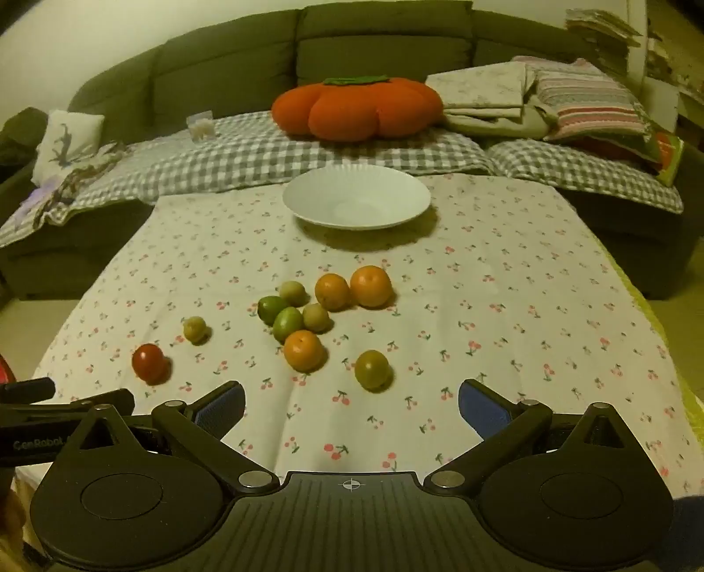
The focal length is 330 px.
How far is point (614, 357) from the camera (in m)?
0.250
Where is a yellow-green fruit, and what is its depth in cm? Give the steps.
Position in the image: (316, 318)
Edge pixels: (313, 303), (319, 332)
Size in the image = √((319 - 313)² + (332 - 303)²) = 30 px
Real size ≈ 2.7 cm
Distance from the camera = focal length × real size / size in the image = 330 × 2.7 / 30 = 29.7 cm
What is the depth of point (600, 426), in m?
0.068
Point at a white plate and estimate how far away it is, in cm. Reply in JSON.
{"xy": [350, 197], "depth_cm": 49.9}
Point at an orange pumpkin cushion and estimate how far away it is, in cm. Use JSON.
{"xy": [394, 108], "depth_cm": 51.8}
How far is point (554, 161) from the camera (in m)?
0.542
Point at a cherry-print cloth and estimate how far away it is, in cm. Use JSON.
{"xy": [509, 296], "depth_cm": 33.0}
